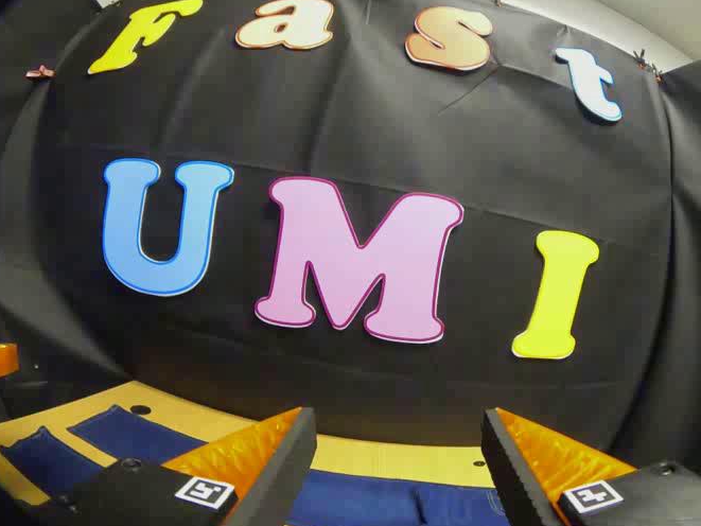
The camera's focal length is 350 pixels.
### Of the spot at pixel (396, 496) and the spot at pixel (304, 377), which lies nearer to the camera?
The nearer one is the spot at pixel (396, 496).

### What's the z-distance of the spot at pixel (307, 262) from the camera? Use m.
Estimated at 0.588 meters.

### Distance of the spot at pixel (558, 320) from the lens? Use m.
That's 0.570 meters.

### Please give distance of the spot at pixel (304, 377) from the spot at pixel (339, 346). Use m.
approx 0.102 meters

